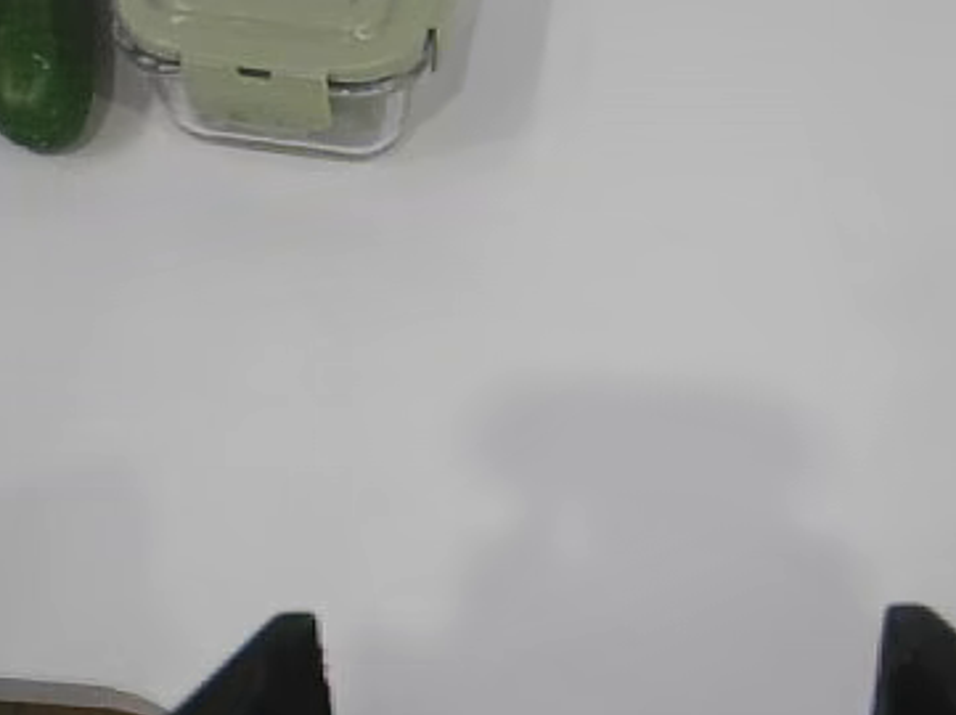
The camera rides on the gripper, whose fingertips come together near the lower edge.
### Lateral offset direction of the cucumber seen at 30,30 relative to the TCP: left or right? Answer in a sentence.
Relative to the gripper, the cucumber seen at 30,30 is on the left.

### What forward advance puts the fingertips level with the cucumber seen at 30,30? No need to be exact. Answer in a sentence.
Projected onto the approach axis, the distance from the fingertips to the cucumber seen at 30,30 comes to 35 centimetres.

